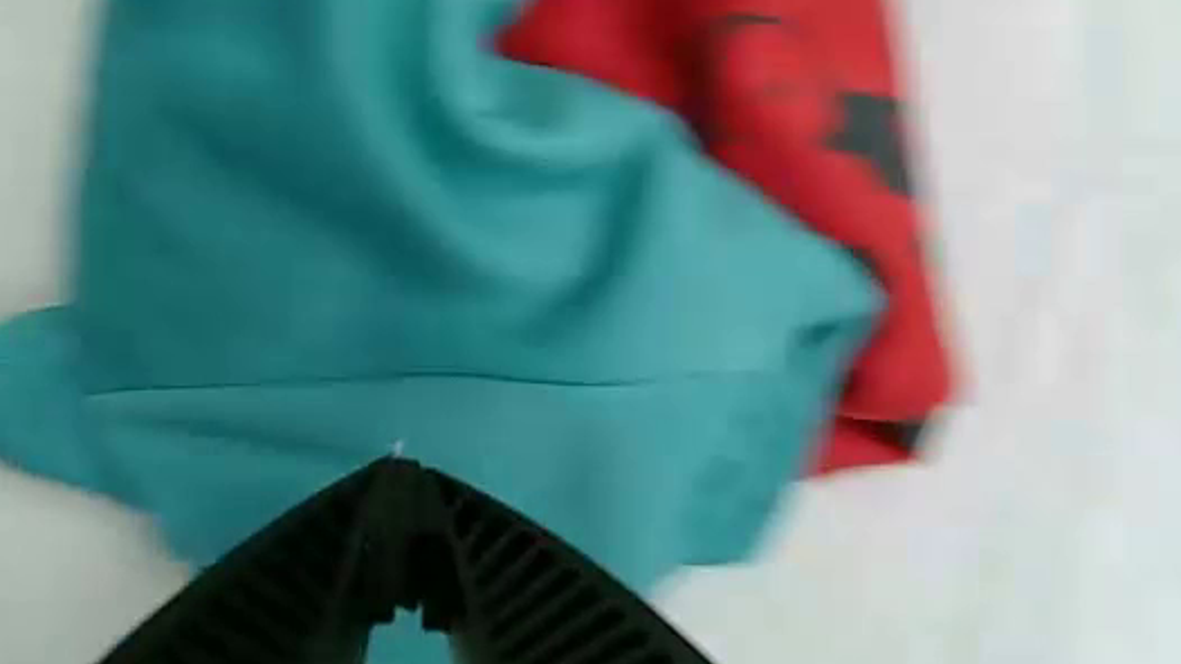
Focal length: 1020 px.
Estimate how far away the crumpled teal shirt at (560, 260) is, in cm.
21.3
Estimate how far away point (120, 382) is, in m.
0.22
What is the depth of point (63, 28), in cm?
23.6
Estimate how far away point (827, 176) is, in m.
0.19
